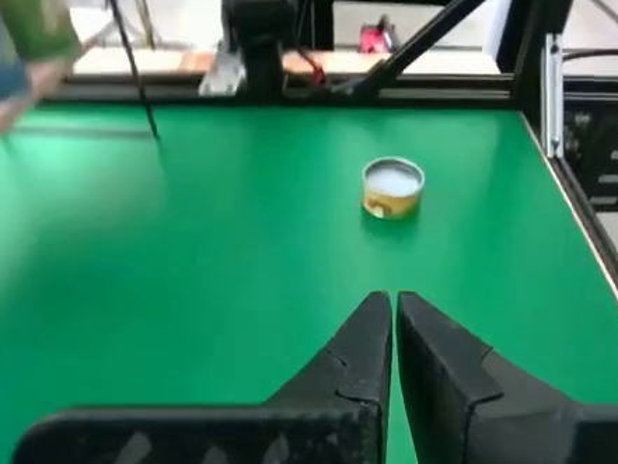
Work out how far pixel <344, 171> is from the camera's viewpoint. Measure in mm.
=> 517mm
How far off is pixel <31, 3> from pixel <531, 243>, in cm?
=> 48.2cm
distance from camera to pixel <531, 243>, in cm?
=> 42.8cm
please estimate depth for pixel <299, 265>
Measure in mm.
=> 424mm
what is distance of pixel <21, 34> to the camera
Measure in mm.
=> 387mm
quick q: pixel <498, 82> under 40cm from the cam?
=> no
